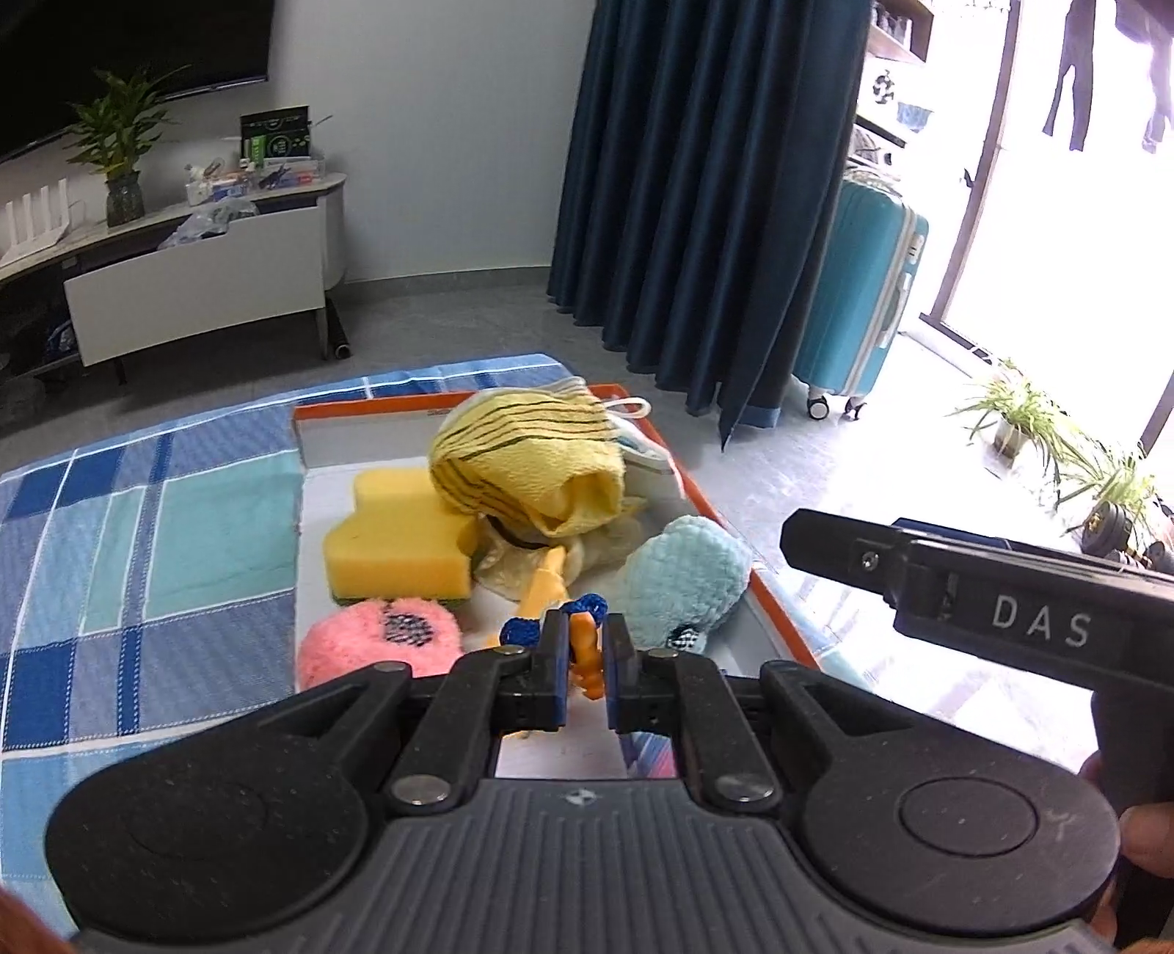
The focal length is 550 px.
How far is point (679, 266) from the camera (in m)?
1.157
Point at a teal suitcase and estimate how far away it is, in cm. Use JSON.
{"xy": [878, 236], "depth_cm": 96.9}
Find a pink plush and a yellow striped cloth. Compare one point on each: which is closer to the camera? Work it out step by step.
Pink plush: at (417, 634), depth: about 19.2 cm
Yellow striped cloth: at (515, 455), depth: about 21.8 cm
Depths: 19.2 < 21.8
Closer to the camera: pink plush
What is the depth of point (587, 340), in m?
1.433
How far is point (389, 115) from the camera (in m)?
1.132
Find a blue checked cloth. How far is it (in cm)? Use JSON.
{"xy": [148, 551], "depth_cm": 25.7}
